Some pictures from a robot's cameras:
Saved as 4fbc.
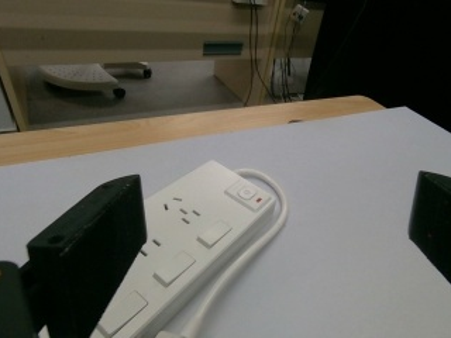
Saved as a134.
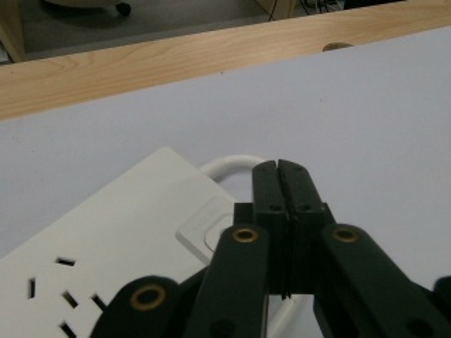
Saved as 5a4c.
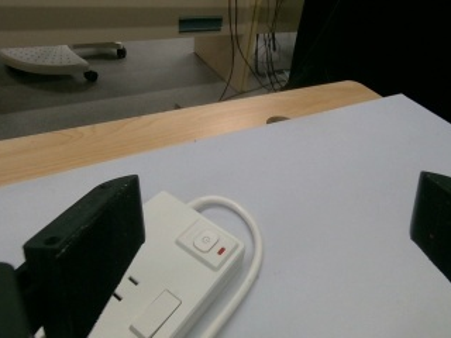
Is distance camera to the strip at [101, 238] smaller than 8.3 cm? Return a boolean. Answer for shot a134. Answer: false
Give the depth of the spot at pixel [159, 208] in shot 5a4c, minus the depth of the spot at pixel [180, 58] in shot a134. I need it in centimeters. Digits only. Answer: -5
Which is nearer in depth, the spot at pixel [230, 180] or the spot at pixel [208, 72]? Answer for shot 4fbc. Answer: spot at pixel [230, 180]
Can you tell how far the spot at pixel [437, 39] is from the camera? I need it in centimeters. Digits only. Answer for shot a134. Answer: 29
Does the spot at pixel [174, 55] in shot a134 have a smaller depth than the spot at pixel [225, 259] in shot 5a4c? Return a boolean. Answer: false
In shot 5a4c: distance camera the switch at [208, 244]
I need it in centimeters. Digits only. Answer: 22
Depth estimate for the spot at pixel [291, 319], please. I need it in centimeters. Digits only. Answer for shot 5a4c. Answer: 21
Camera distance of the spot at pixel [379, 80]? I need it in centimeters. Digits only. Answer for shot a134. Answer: 25
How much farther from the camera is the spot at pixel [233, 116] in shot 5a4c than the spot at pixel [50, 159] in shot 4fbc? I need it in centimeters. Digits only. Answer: 10
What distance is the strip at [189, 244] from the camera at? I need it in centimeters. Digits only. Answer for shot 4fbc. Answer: 24
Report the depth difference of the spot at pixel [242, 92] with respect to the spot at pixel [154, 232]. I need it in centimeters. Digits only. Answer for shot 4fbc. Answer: 163
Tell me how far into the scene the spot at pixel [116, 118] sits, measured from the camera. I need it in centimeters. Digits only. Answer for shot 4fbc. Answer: 160
